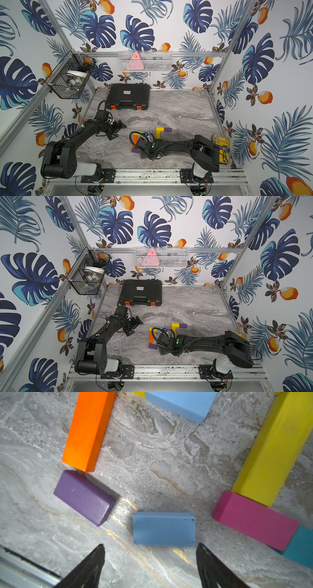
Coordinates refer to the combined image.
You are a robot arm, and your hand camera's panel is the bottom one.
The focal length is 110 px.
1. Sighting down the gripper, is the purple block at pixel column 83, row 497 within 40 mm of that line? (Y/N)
N
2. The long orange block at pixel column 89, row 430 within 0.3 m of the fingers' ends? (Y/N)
Y
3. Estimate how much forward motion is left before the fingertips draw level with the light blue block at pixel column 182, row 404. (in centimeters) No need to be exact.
About 5 cm.
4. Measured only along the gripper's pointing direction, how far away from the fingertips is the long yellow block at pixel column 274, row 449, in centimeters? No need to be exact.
Close to 3 cm.
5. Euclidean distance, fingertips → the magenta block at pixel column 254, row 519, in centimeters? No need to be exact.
About 9 cm.
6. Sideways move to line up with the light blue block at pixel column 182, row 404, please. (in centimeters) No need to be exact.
It's 3 cm right.
